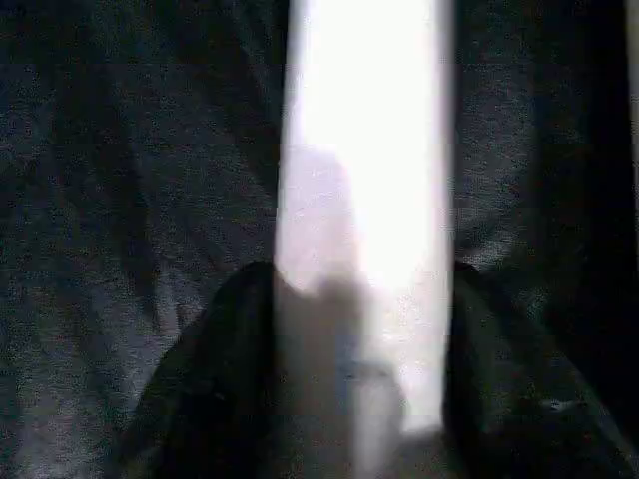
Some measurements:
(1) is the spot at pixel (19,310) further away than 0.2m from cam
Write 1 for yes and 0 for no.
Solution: 0
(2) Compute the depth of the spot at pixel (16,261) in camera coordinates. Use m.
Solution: 0.136m
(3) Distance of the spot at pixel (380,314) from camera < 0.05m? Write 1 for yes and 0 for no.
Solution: 0
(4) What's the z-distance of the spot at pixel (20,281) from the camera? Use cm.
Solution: 13.5cm
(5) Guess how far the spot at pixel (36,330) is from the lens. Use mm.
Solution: 132mm
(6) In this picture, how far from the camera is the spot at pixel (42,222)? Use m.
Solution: 0.136m
